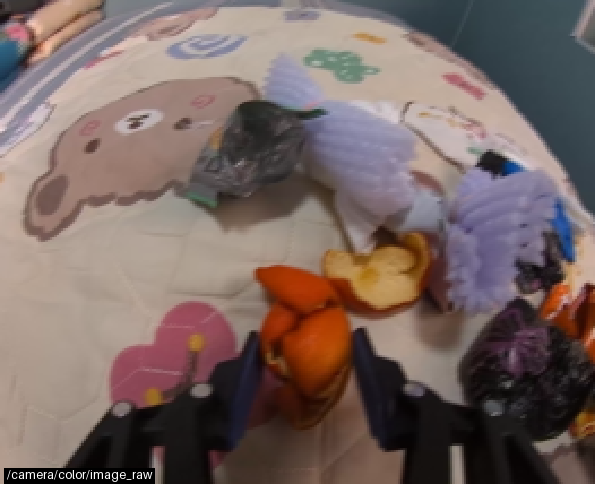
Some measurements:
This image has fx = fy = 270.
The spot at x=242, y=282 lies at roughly 13.6 cm from the camera.
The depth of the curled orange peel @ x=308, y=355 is 9.5 cm.
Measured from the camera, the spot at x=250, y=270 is 14.0 cm away.
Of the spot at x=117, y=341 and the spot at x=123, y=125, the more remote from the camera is the spot at x=123, y=125.
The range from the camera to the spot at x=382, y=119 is 11.5 cm.
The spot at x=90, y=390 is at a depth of 9.0 cm.
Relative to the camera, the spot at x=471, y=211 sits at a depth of 9.3 cm.
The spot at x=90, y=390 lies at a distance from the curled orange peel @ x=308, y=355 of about 11.1 cm.
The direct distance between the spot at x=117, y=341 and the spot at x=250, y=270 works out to 8.1 cm.
